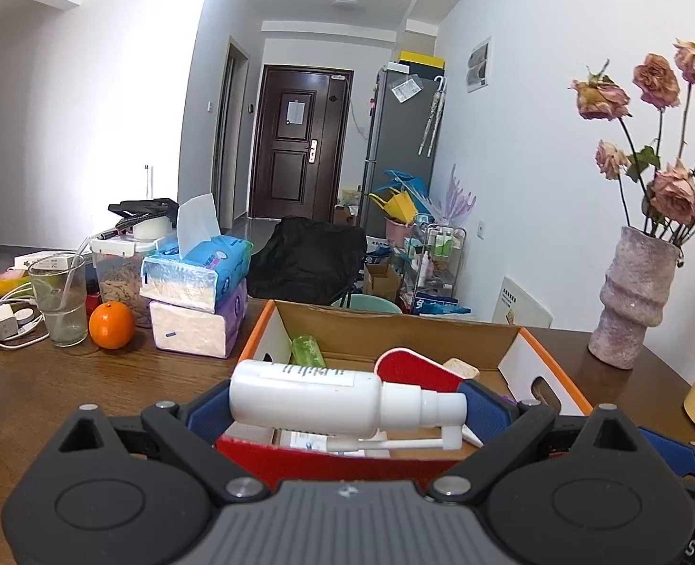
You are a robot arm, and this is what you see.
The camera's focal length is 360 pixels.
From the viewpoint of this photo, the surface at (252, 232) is 13ft away.
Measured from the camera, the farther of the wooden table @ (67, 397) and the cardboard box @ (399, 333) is the cardboard box.
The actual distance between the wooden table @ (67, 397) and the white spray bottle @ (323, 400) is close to 1ft.
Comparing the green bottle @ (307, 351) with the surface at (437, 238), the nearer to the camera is the green bottle @ (307, 351).
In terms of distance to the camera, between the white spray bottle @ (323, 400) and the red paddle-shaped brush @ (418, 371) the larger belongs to the red paddle-shaped brush.
